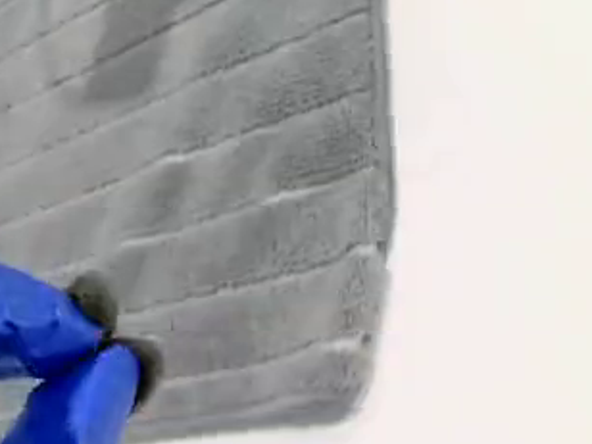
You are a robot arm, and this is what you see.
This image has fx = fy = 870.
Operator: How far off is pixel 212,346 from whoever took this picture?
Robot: 0.256m.
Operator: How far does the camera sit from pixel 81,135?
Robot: 0.305m.
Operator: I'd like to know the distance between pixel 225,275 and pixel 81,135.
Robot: 0.086m.
